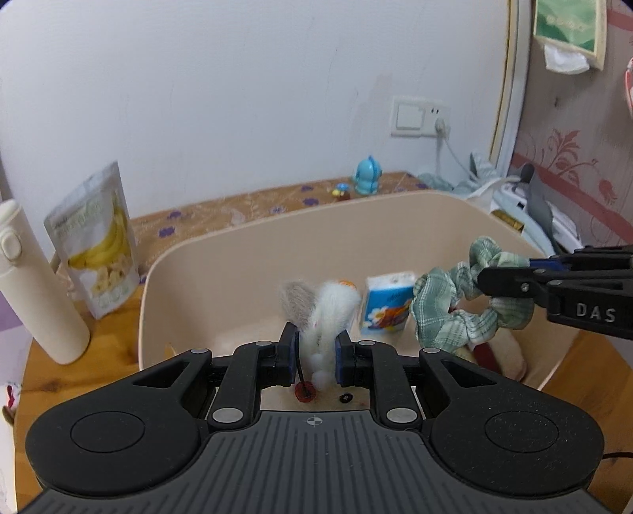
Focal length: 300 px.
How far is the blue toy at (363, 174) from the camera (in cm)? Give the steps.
True span ~ 4.7 cm
Edge pixels: (354, 173), (379, 178)
Span in the image = sqrt((379 - 354)**2 + (178 - 173)**2) = 25 px
Depth = focal length * true span / span in the image = 300 * 4.7 / 25 = 56.4 cm
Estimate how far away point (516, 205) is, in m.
0.521
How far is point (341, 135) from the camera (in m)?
0.546
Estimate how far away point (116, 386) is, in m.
0.062
